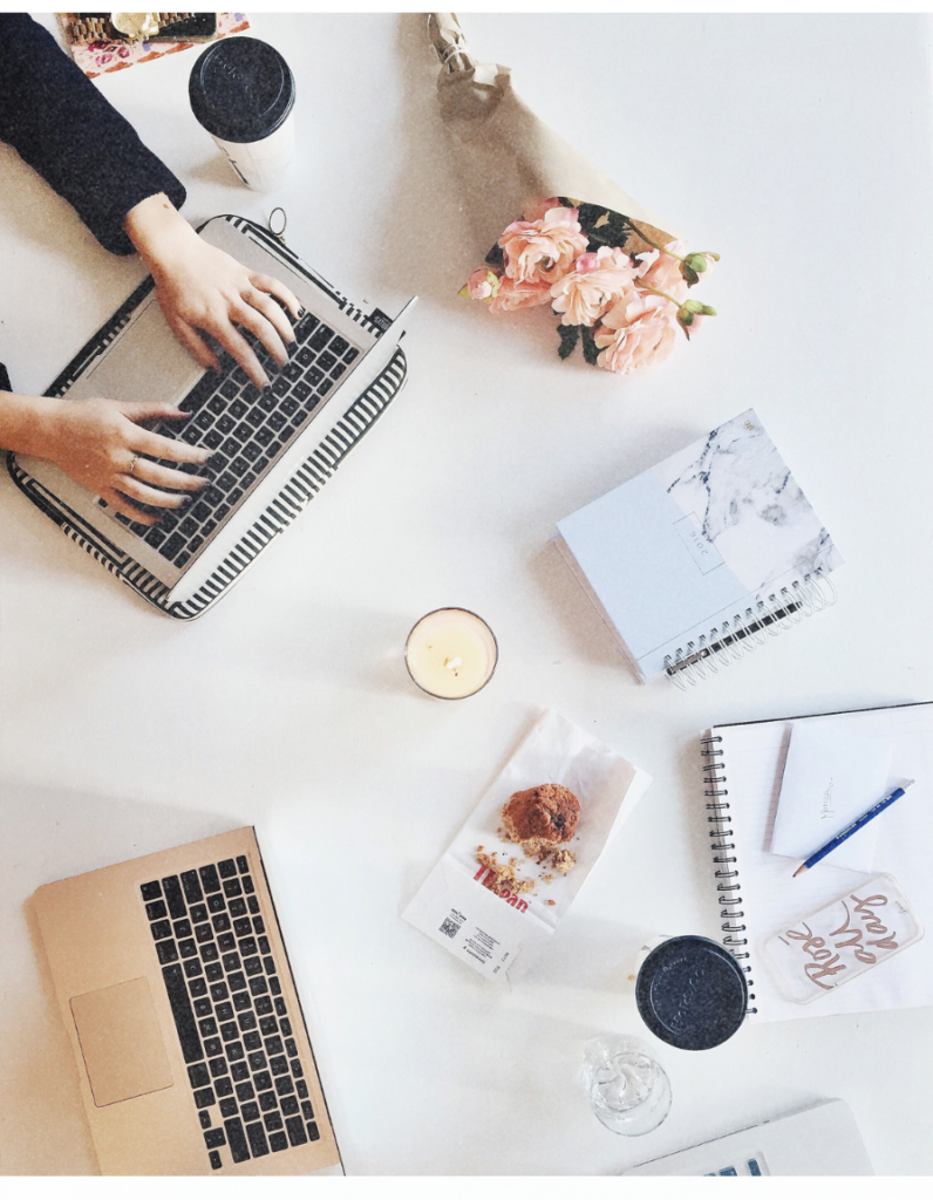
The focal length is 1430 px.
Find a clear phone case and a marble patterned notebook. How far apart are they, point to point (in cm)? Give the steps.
Clear phone case: pixel (843, 939), depth ≈ 127.5 cm
Marble patterned notebook: pixel (701, 554), depth ≈ 127.2 cm
Gap in the image plane ≈ 36.5 cm
Depth gap = 127.5 - 127.2 = 0.3 cm
Distance = sqrt(gap in the image plane^2 + depth gap^2) = sqrt(36.5^2 + 0.3^2) = 36.5 cm
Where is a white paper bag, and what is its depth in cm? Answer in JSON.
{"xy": [551, 891], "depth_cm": 128.1}
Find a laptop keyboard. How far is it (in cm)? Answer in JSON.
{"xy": [231, 1013], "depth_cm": 123.1}
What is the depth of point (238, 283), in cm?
125.1
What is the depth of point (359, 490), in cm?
129.0
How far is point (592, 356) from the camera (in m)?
1.284
